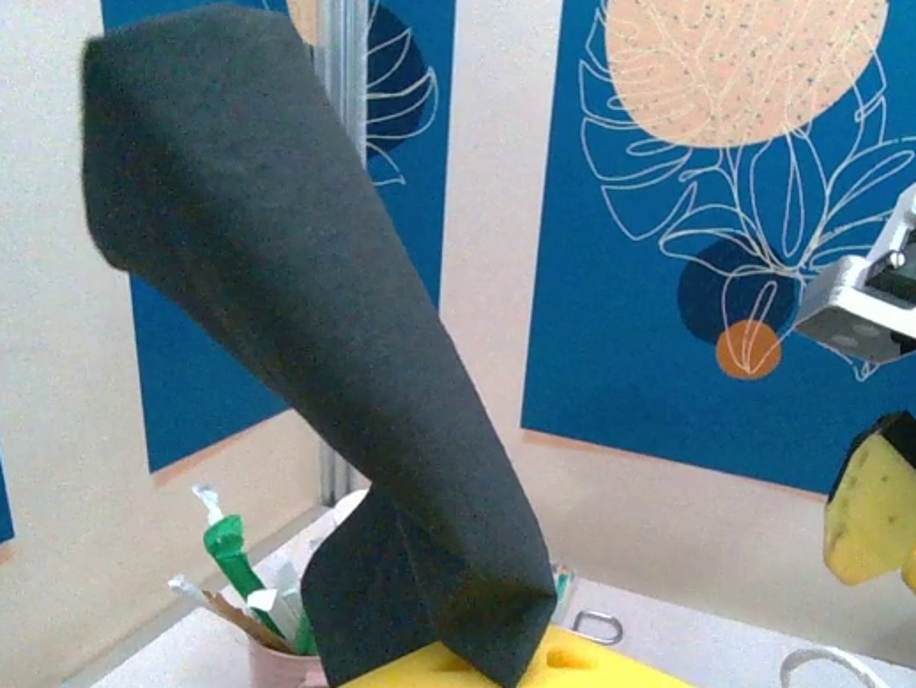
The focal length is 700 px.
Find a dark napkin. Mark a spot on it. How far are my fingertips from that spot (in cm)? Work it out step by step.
Where the fingertips would meet: at (513, 663), depth ≈ 9.4 cm
Dark napkin: at (230, 193), depth ≈ 6.1 cm
Forward = object depth − fingertip depth = 6.1 − 9.4 = -3.3 cm
Right of the fingertips ≈ -2.6 cm
Down from the fingertips ≈ -5.3 cm
Straight-line distance = √(forward² + right² + down²) = √((-3.3)² + (-2.6)² + (-5.3)²) = 6.8 cm
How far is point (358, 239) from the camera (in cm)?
6.5
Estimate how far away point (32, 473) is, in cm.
51.9
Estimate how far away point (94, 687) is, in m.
0.550
